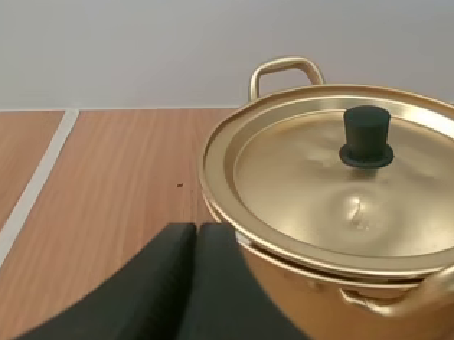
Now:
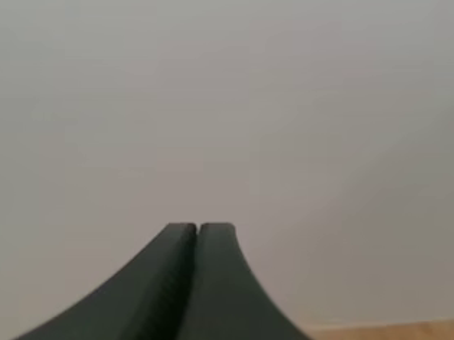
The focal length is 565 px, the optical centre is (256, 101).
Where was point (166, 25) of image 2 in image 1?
out of view
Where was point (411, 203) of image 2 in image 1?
out of view
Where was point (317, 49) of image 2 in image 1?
out of view
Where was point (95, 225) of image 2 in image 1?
out of view
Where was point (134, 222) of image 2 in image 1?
out of view
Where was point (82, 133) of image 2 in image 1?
out of view
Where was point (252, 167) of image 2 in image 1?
out of view
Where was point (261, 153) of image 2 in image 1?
out of view
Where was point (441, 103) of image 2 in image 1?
out of view
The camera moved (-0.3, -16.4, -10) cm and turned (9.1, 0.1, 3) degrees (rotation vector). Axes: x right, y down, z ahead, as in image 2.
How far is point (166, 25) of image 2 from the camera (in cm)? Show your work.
In image 1: out of view, so can't triangulate
Estimated depth ~ 48.0 cm
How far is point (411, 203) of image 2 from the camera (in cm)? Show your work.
In image 1: out of view, so can't triangulate
Estimated depth ~ 55.6 cm
